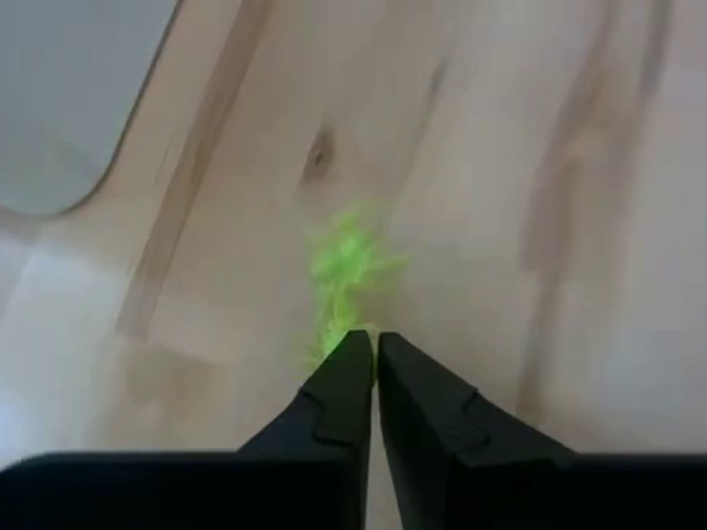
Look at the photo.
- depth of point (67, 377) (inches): 5.5
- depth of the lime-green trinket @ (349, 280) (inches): 5.1
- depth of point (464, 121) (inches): 5.4
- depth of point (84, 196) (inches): 6.2
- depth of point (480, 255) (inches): 4.9
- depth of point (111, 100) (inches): 6.0
